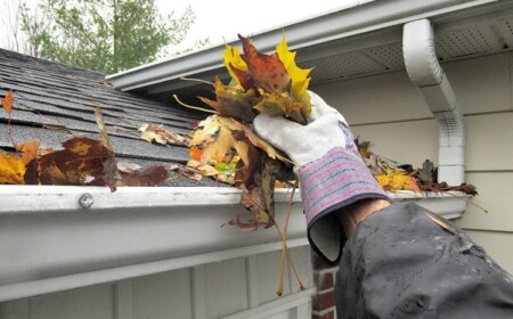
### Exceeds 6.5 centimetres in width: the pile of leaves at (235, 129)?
yep

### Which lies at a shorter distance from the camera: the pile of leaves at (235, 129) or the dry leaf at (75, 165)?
the dry leaf

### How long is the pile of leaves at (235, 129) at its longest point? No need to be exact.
~27 centimetres

